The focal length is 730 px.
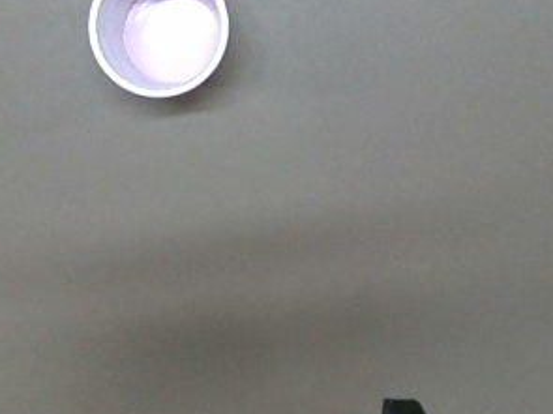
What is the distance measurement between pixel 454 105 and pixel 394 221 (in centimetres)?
10.1

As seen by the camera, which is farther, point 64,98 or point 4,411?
point 4,411

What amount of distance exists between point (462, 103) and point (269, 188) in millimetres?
161

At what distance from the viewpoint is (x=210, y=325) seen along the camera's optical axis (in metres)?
0.587

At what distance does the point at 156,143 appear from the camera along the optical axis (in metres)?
0.559

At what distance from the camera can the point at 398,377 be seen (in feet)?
1.970

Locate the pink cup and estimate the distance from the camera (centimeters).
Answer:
[156,29], 53.3 centimeters

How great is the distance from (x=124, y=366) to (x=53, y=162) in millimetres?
174

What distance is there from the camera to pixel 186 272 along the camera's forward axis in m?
0.578

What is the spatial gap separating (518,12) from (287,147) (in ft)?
0.662

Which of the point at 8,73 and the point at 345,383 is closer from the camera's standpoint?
the point at 8,73

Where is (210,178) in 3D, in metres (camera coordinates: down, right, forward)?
(-0.023, -0.052, 0.566)

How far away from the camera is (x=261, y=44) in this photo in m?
0.549

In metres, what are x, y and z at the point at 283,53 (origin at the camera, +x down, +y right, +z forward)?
(-0.118, 0.005, 0.551)

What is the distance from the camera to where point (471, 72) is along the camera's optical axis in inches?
22.07

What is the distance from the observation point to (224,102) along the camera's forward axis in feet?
1.825

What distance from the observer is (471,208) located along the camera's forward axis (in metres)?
0.579
